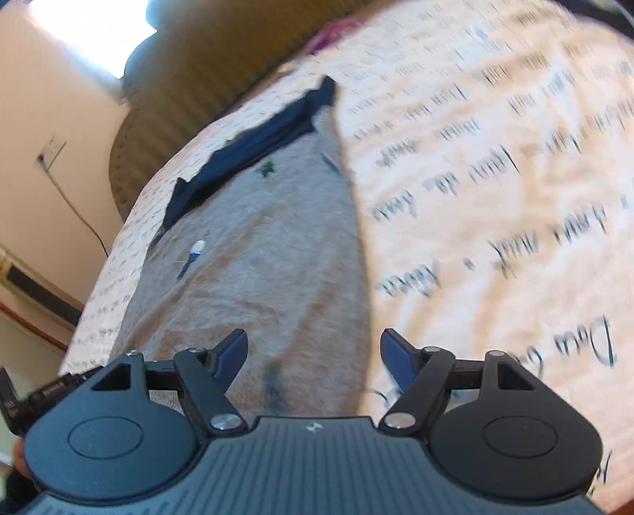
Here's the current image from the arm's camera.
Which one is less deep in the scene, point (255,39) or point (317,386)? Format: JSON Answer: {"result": "point (317,386)"}
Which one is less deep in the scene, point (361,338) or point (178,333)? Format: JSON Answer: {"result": "point (361,338)"}
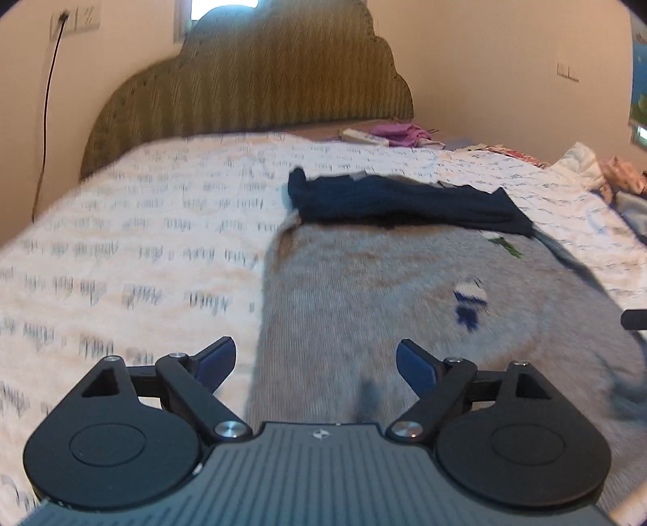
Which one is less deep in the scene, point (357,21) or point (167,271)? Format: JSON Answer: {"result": "point (167,271)"}
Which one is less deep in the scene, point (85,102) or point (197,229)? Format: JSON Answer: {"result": "point (197,229)"}
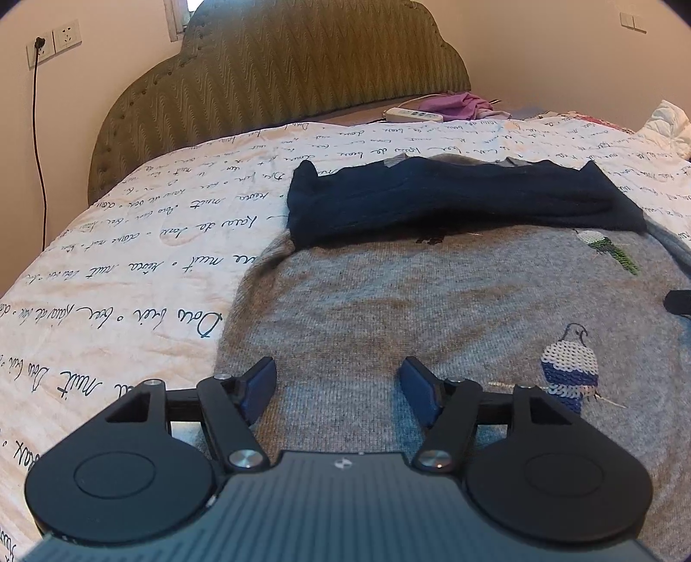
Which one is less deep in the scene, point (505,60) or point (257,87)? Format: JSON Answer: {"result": "point (257,87)"}
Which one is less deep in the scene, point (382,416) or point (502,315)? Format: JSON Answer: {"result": "point (382,416)"}
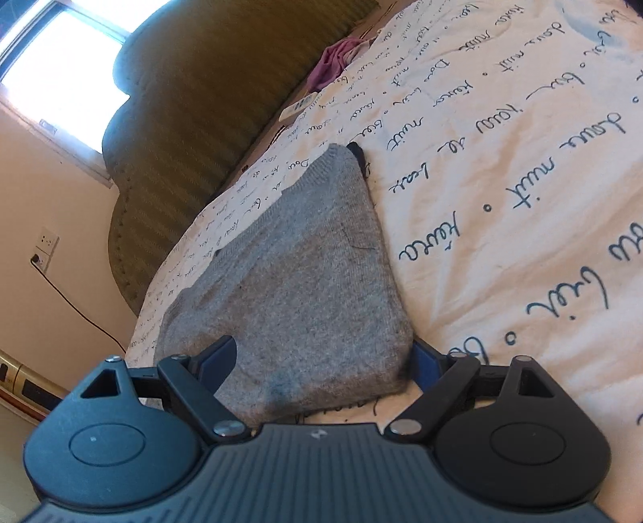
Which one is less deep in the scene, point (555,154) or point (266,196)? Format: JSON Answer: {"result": "point (555,154)"}
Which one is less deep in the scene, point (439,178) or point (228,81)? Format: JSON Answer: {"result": "point (439,178)"}
